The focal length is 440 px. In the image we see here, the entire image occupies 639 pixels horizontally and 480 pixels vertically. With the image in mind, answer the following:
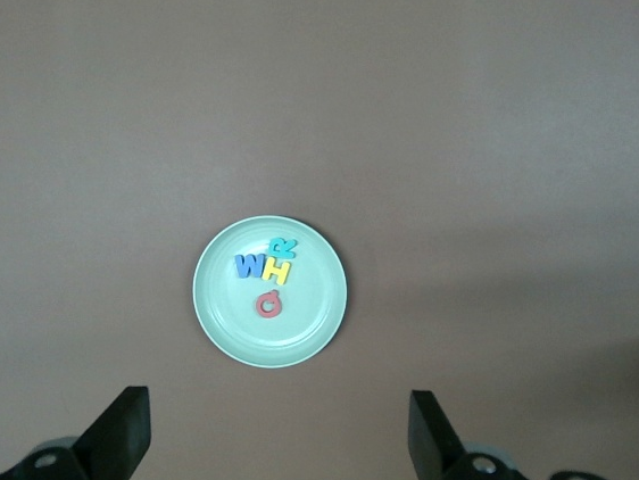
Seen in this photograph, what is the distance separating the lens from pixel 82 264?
0.60 metres

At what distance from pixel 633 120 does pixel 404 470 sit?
0.56 metres

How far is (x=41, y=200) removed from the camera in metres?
0.59

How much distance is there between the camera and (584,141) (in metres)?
0.57

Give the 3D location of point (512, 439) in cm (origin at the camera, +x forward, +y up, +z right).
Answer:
(60.6, -27.5, 26.5)

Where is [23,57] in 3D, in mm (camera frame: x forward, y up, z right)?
(578, 245, -397)

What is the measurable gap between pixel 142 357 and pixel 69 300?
12.9 cm

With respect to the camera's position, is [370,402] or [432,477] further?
[370,402]

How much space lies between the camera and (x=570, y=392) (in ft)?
1.97

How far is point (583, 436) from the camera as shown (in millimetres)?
604

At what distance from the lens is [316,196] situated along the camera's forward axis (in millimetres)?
585

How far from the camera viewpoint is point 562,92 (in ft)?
1.87

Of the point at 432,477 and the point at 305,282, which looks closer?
the point at 432,477

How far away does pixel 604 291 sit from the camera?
0.59 meters

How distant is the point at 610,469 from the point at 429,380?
27.9 centimetres

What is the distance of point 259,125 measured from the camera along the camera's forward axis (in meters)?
0.58

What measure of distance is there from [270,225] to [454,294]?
0.26 meters

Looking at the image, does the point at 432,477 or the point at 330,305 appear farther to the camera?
the point at 330,305

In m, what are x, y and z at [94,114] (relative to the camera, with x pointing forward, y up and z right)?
(0.582, 0.169, -0.301)

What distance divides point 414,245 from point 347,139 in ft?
0.54

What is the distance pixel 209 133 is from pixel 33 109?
243 millimetres
